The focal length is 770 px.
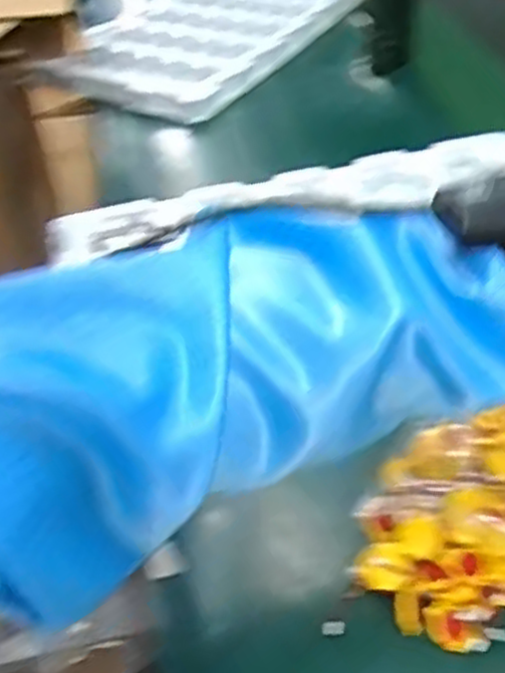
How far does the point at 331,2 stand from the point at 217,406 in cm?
89.0

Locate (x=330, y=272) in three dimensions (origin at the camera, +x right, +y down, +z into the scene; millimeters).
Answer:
(30, -25, 297)

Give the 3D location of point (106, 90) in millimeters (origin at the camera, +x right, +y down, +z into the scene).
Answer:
(-160, -273, 878)

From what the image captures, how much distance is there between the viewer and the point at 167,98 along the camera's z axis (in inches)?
32.44

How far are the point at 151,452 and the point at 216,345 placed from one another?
0.142ft

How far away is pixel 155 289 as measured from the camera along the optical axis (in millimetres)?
284

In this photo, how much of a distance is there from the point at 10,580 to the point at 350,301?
0.15m

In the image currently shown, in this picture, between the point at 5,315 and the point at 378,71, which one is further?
the point at 378,71

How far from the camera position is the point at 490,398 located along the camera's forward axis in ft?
1.03

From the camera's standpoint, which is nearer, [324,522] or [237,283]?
[237,283]

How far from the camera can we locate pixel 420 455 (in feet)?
1.42

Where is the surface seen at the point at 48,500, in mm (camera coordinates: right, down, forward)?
(-64, 52, 252)

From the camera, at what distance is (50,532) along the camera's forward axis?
10.04 inches

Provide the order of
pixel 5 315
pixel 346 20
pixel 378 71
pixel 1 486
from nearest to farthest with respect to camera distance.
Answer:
pixel 1 486 < pixel 5 315 < pixel 378 71 < pixel 346 20

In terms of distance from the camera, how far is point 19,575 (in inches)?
9.89

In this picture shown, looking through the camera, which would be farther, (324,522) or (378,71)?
(378,71)

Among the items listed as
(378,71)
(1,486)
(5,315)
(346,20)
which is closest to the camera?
(1,486)

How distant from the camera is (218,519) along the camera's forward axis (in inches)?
17.00

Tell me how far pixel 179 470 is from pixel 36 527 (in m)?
0.05

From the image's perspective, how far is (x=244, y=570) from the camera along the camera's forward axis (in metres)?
0.43

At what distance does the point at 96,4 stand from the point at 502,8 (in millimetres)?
611

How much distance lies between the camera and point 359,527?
0.43 meters
